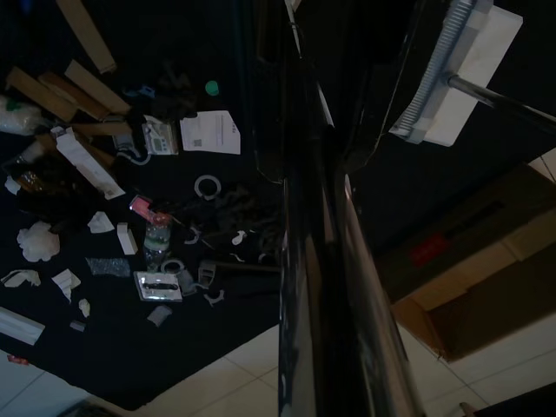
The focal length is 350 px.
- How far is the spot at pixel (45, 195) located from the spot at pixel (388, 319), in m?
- 0.870 m
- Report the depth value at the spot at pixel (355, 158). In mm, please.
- 85 mm
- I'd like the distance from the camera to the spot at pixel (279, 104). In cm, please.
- 7.1 cm
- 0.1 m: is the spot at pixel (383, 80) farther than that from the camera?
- no
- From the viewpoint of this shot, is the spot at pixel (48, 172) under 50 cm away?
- no
